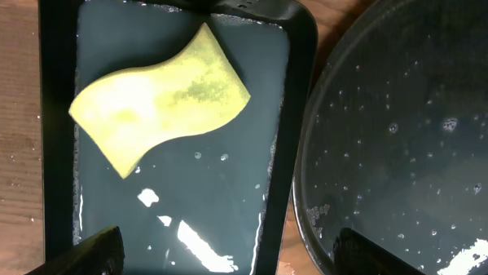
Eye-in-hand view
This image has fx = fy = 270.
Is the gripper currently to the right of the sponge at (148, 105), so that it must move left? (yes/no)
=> Yes.
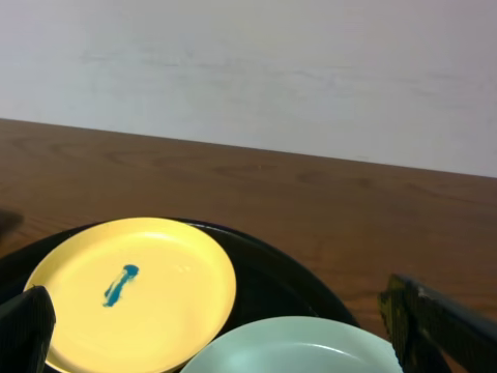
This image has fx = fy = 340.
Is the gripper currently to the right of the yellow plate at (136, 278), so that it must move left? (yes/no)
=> Yes.
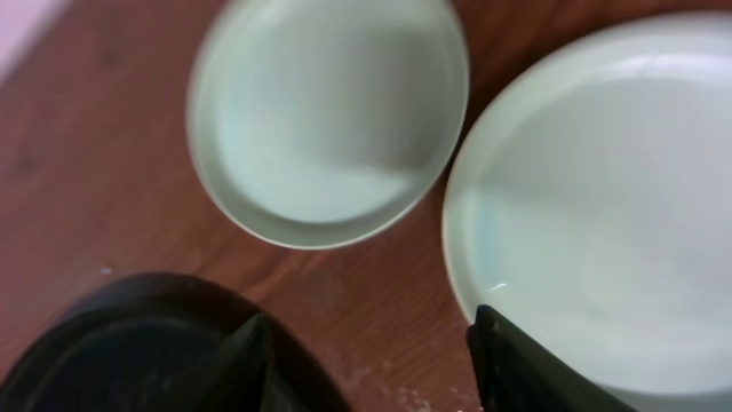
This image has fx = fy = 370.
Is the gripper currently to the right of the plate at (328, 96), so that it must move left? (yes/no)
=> Yes.
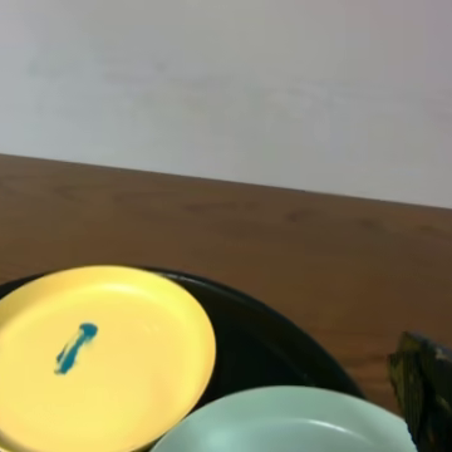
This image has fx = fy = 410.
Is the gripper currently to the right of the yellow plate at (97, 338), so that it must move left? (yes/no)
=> Yes.
